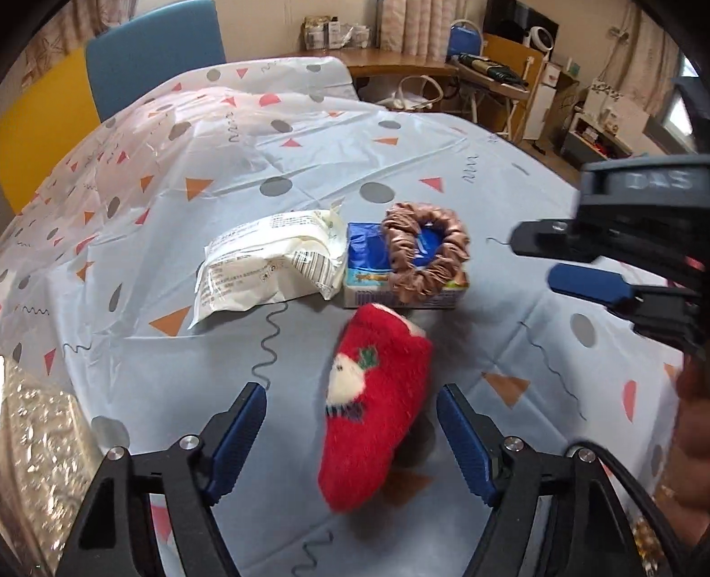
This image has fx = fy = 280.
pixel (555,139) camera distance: 173 cm
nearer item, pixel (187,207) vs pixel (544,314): pixel (544,314)
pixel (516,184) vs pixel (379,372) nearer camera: pixel (379,372)
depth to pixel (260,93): 45 cm
